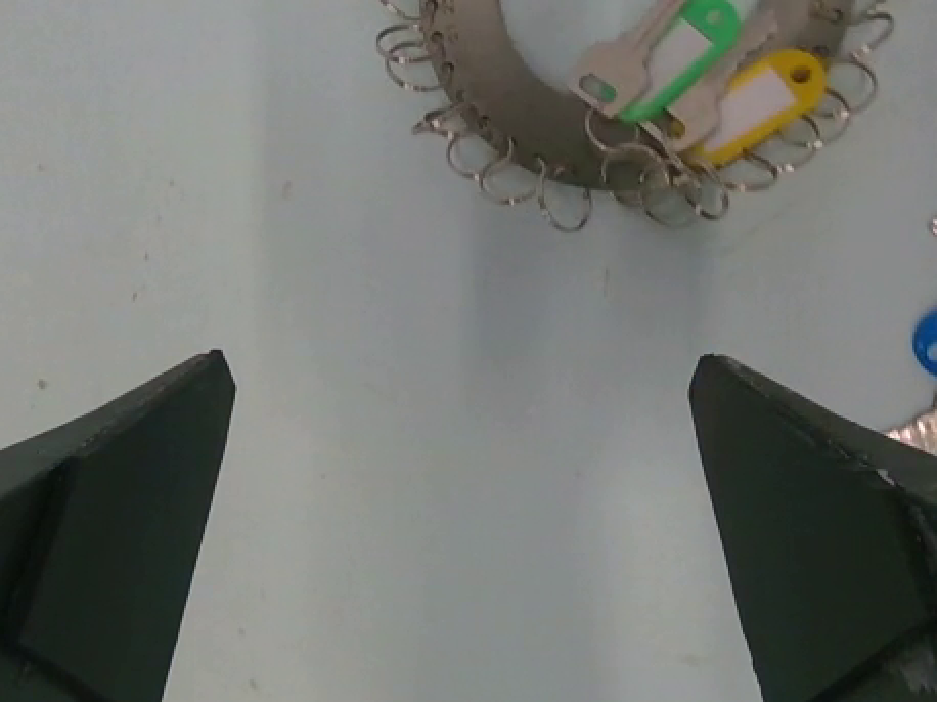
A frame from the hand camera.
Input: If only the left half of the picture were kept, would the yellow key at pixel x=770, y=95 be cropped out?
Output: yes
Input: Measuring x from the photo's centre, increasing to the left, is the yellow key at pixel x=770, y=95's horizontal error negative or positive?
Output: negative
